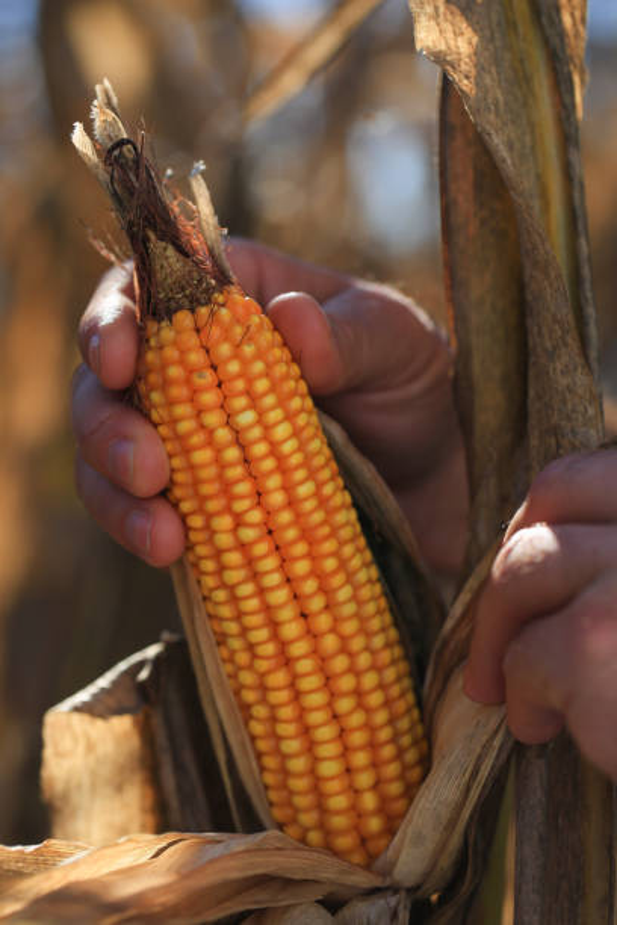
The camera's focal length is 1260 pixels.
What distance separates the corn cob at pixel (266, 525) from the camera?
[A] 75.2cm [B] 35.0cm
B
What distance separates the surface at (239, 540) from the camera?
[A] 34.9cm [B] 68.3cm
A
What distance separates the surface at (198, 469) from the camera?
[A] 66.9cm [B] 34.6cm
B
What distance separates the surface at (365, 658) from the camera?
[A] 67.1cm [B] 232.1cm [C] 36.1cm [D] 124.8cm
C
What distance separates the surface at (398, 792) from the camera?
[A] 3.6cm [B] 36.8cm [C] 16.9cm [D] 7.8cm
B
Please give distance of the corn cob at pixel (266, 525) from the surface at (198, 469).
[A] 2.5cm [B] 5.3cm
A
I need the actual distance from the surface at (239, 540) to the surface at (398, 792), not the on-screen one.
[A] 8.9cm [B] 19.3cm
A
